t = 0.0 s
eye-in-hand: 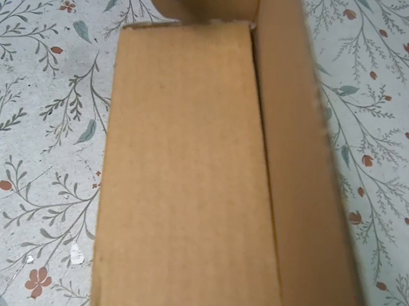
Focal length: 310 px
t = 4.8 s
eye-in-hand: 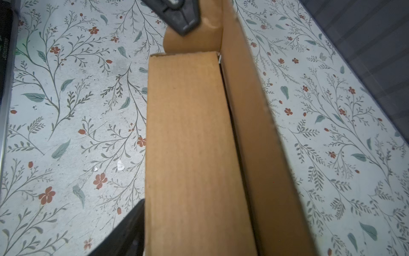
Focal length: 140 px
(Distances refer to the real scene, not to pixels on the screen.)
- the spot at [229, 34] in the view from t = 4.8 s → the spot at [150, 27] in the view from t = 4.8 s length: 31.2 cm
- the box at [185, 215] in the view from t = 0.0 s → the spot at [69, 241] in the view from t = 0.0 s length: 18.4 cm
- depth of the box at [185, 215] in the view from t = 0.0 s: 7.8 cm
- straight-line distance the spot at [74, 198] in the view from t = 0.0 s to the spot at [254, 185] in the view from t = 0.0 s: 19.9 cm
